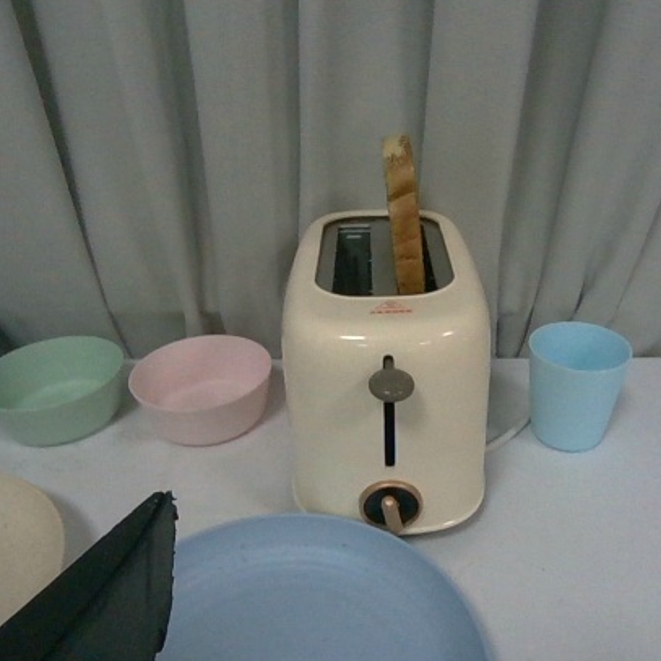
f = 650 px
Operator: Does nudging the cream toaster on its right side, as the camera sees it, move it closer or farther, relative to the blue cup?
Robot: farther
Operator: If the camera image is displayed rotated a half-turn, which side, left or right, would the cream toaster be on relative to the blue cup?
Robot: right
